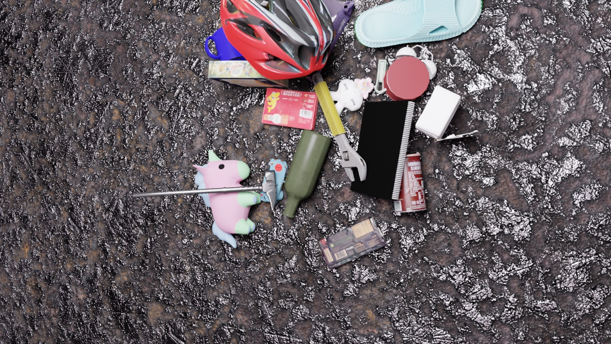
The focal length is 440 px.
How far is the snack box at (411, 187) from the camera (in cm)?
95.0
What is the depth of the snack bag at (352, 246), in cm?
101.4
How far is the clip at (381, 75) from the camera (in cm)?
99.4
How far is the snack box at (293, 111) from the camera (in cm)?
106.9
